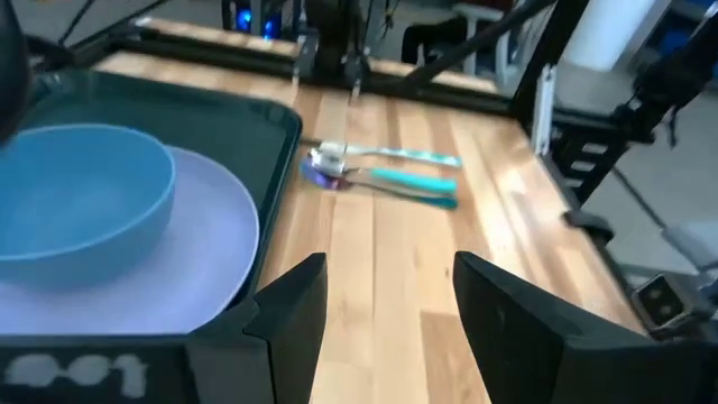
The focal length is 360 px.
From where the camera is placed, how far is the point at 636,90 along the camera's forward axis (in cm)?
66.6

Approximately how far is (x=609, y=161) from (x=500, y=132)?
26.8 cm

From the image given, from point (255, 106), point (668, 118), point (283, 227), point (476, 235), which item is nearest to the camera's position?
point (283, 227)

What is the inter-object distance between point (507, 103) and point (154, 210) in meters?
0.645

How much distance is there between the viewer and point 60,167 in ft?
0.989

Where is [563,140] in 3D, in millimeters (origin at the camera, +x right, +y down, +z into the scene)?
(392, -125, 699)

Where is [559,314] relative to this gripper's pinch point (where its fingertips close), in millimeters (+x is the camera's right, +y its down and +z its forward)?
(27, 1, -42)

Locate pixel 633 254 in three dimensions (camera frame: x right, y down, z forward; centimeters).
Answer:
(135.6, 24.4, 179.3)

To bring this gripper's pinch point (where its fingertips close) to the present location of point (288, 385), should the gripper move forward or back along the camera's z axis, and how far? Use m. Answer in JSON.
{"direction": "back", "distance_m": 0.042}

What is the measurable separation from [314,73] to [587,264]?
503 millimetres

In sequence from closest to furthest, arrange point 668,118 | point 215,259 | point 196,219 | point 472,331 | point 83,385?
point 83,385 → point 472,331 → point 215,259 → point 196,219 → point 668,118

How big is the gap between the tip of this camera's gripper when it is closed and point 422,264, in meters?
0.269

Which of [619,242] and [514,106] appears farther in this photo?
[619,242]

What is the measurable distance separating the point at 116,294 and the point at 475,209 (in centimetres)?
38.0

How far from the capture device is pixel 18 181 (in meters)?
0.282

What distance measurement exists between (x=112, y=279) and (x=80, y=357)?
0.941ft

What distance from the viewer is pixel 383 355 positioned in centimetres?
28.8

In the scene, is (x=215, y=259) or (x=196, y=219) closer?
(x=215, y=259)

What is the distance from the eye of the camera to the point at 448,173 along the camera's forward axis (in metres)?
0.505

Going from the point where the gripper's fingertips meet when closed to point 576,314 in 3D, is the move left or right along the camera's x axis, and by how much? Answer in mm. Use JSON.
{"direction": "right", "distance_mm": 30}

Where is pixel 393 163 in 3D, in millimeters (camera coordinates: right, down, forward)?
(44, -58, 501)

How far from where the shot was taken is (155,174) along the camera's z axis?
0.312 meters

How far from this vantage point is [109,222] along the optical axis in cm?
30.8

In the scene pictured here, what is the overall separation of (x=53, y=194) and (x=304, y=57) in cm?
47.5

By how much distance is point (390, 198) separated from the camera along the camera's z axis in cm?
44.3

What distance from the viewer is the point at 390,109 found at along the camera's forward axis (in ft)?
2.046

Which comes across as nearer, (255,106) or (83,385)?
(83,385)
